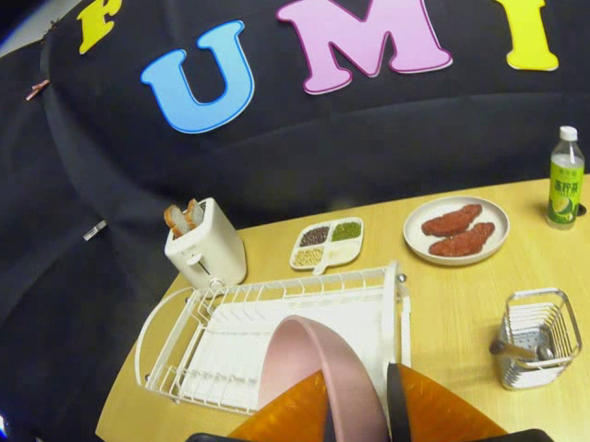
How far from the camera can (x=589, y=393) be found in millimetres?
156

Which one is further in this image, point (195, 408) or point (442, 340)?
point (195, 408)

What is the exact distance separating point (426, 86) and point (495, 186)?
1.044 ft

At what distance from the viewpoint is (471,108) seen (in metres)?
0.572

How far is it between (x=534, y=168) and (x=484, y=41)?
1.346 ft

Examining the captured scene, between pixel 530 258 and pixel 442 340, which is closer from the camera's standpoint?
pixel 442 340

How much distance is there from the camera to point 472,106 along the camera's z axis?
0.568 m

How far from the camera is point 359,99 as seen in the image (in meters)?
0.619

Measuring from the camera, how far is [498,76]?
1.676 ft

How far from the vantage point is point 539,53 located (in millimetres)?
443

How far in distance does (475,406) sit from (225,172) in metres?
0.783

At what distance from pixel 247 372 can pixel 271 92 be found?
645 millimetres

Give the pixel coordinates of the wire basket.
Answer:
[542, 338]

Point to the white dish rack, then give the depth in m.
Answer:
[205,338], 0.505 m

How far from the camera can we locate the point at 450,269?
0.439 metres

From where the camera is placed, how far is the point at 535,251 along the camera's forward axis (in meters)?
0.382

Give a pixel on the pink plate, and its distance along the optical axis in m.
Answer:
(355, 402), 0.091 m

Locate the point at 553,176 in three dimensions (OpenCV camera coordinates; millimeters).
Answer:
(420, -101, 365)

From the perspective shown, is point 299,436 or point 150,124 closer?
point 299,436

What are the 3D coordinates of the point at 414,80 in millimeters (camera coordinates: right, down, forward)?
(239, -368, 569)
